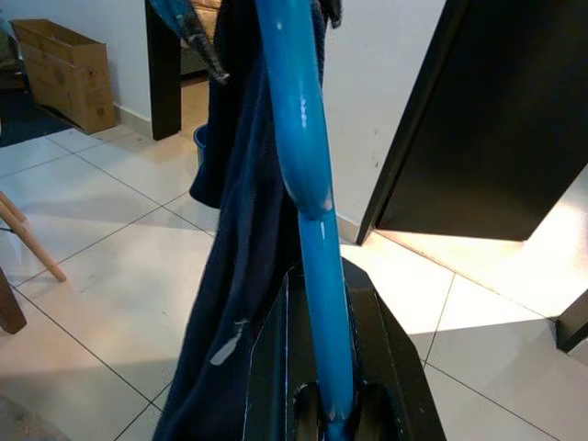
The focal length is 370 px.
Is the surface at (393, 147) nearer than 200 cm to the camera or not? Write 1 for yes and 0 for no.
1
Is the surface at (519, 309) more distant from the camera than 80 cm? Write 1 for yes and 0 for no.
1
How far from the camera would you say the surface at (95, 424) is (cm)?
82.9
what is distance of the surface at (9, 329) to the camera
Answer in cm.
95.9
